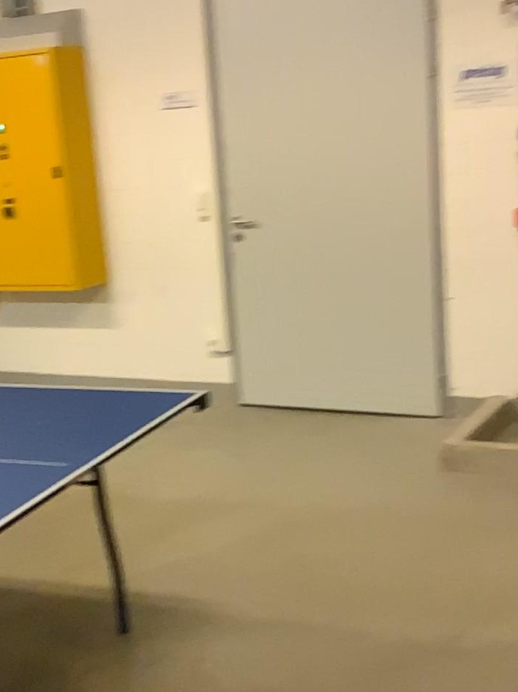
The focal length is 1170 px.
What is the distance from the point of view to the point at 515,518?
4411 mm

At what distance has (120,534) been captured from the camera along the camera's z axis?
458 centimetres

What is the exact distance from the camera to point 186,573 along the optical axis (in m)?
4.13

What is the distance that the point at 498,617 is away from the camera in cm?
364

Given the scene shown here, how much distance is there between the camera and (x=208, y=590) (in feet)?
13.0

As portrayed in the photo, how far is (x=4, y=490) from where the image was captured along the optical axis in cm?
278

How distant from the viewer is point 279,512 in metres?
4.66

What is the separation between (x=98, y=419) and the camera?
11.0 ft
